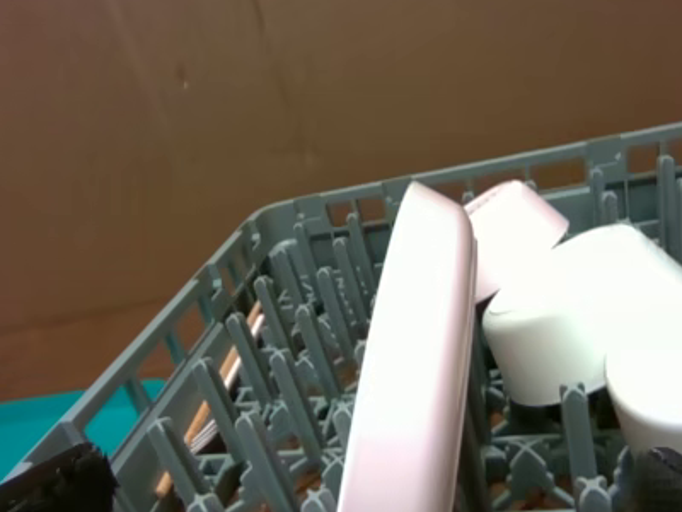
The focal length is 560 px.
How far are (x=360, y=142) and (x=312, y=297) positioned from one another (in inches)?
6.77

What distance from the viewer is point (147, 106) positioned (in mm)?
603

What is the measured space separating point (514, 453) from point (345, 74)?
405 millimetres

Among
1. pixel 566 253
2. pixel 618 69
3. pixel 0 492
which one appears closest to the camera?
pixel 0 492

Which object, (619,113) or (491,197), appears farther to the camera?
(619,113)

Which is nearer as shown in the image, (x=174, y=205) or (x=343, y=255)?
(x=343, y=255)

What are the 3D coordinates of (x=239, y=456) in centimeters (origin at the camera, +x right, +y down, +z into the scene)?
(-6.6, 13.3, 36.5)

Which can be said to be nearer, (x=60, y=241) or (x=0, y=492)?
(x=0, y=492)

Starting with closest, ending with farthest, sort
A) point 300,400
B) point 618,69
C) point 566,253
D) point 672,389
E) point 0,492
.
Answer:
point 0,492, point 672,389, point 566,253, point 300,400, point 618,69

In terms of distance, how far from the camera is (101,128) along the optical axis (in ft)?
2.037

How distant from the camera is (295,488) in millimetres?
340

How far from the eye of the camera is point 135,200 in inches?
25.61

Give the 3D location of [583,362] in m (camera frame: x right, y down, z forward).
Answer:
(0.114, 0.050, 0.251)

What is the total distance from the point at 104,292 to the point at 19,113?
226 mm

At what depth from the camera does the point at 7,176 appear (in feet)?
2.170

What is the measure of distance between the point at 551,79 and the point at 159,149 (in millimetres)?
417

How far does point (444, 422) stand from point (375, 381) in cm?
1.7

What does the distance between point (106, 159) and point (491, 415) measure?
0.505 metres

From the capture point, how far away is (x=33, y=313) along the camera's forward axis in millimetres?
741

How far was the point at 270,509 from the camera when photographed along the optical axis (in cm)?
30.9

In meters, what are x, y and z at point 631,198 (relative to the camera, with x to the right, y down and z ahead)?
(0.268, -0.053, 0.496)

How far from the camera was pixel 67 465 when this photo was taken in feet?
0.276

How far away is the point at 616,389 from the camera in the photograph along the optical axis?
0.202 m
